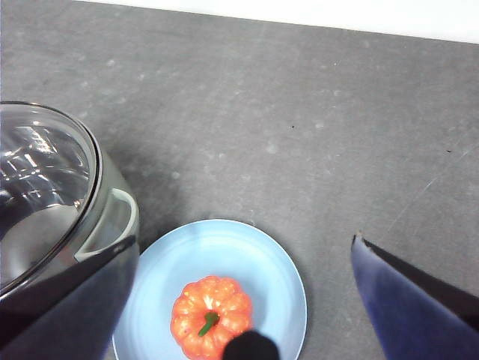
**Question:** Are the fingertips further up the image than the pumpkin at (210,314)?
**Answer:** Yes.

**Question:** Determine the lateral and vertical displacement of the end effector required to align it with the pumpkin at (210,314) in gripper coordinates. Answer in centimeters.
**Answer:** You'd move 3.2 centimeters left and 15.5 centimeters down.

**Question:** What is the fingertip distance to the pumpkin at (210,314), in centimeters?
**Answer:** My estimate: 20.4 centimeters.

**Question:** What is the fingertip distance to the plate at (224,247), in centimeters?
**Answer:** My estimate: 27.8 centimeters.

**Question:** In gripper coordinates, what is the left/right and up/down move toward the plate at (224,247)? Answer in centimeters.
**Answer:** Go 2.4 centimeters left and 15.1 centimeters down.

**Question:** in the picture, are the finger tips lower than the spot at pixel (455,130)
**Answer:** Yes.

